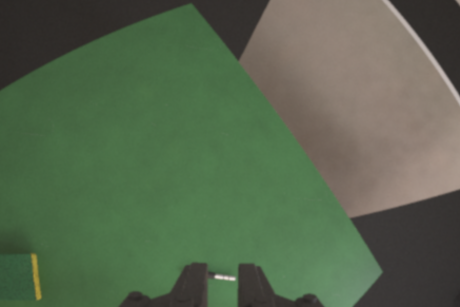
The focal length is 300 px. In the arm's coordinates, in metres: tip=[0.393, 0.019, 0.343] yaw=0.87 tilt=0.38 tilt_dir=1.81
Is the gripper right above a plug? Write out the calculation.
Plug: pixel (222, 276)
Where the gripper would land: (174, 263)
Offset right in the picture ≈ 0.066 m
Offset up in the picture ≈ -0.016 m
Picture right, in the arm's axes = (cos(yaw), sin(yaw)) = (cos(0.87), sin(0.87)) = (0.645, 0.764)
Picture up, in the arm's axes = (-sin(yaw), cos(yaw)) = (-0.764, 0.645)
Move = offset right * picture right + offset up * picture up = 0.066 * (0.645, 0.764) + (-0.016) * (-0.764, 0.645) = (0.055, 0.040) m
Target = tip + move = (0.393, 0.019) + (0.055, 0.040) = (0.448, 0.059) m
Length of the move = sqrt(0.055^2 + 0.040^2) = 0.068 m
Lined up (within 0.02 m)? 0.068 >= 0.02, so no
